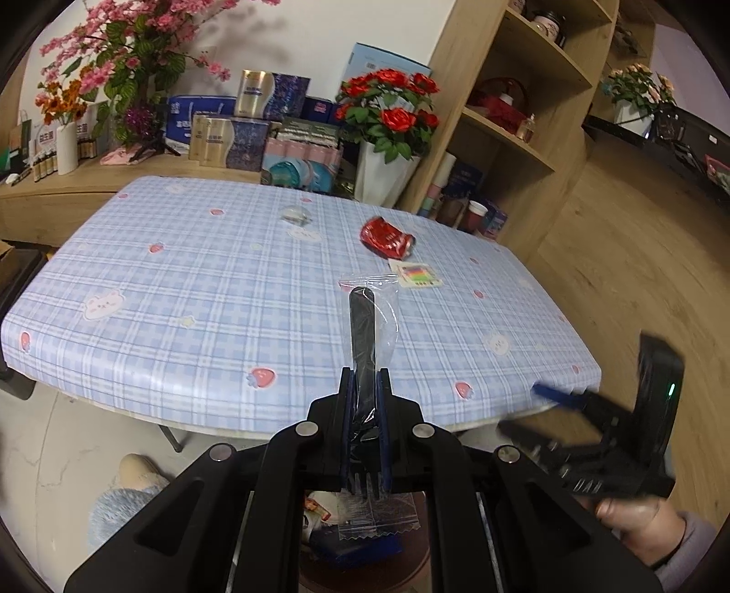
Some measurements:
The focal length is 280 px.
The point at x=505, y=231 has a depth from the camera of 0.934 m.
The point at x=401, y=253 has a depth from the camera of 0.513 m.
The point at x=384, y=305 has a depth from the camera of 0.147 m.
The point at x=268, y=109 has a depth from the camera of 0.668 m.
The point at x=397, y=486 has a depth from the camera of 0.066 m.
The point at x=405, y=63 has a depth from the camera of 0.667 m.
